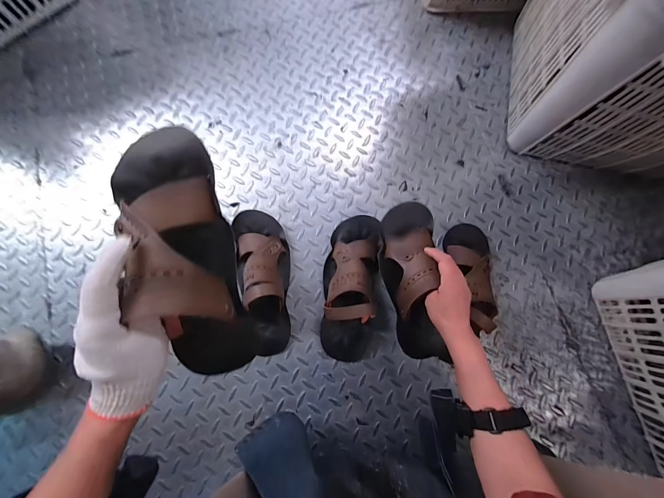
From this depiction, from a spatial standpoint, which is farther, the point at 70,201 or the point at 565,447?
the point at 70,201

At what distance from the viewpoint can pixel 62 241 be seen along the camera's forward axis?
0.626m

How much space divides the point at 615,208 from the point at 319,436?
2.703 feet

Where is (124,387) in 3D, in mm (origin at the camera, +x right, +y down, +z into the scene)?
(-179, 120, 255)

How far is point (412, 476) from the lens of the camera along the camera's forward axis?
0.474 metres

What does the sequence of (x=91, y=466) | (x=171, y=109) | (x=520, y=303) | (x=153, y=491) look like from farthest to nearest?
(x=171, y=109) > (x=520, y=303) > (x=153, y=491) > (x=91, y=466)

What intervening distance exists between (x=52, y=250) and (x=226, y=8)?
2.363 ft

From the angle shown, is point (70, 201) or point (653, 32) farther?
point (70, 201)

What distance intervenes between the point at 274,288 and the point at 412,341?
10.24 inches

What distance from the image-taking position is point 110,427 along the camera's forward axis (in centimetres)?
25.5

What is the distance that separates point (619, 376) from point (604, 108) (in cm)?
52.5

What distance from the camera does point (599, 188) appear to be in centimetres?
69.3

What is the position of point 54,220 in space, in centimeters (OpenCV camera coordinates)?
(-59.9, -6.2, 63.7)

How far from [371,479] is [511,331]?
0.398 meters

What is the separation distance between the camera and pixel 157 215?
0.903 feet

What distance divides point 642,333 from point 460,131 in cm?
53.9

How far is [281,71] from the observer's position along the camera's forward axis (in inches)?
28.90

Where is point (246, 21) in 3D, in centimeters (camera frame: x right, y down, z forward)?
(-22.3, -59.1, 76.6)

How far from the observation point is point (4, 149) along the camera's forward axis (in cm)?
67.1

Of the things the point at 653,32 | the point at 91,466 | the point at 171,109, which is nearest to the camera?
the point at 91,466

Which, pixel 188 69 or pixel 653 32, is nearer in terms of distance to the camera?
pixel 653 32

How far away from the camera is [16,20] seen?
2.323 feet

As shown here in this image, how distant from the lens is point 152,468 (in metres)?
0.315
